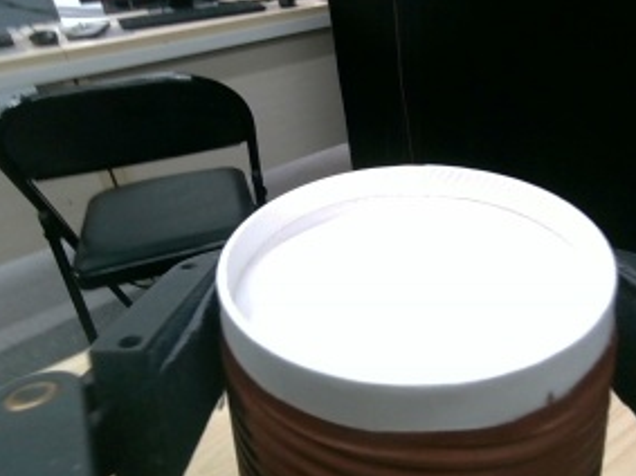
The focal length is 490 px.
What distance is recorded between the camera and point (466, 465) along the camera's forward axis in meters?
0.063

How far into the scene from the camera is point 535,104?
3.722 ft

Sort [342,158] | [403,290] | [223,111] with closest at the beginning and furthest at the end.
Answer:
1. [403,290]
2. [223,111]
3. [342,158]

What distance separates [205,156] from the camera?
1.600m

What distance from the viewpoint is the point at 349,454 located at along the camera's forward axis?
2.56 inches

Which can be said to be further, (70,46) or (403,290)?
(70,46)

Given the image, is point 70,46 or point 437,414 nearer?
point 437,414

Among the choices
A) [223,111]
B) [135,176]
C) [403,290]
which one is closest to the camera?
[403,290]

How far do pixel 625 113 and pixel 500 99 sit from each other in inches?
12.38

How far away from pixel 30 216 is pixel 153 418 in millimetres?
1548

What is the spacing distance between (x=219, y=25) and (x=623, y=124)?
1.110 metres

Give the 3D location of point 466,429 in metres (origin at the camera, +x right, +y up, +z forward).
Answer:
(0.019, -0.025, 0.062)

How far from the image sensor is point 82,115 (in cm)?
86.2

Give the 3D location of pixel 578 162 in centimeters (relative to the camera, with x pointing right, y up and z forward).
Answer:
(61.5, 17.8, 109.6)

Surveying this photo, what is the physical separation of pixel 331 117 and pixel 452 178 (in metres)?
1.713

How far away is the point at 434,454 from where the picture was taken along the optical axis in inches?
2.46

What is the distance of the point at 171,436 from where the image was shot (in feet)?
0.243

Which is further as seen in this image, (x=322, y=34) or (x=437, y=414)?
(x=322, y=34)

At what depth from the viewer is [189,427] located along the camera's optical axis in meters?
0.079

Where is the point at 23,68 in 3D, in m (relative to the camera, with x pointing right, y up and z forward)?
(-0.707, 0.410, 1.257)

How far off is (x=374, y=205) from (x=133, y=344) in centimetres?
6.3

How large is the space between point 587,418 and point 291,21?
1.648 meters

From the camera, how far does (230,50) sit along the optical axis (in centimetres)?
149.5
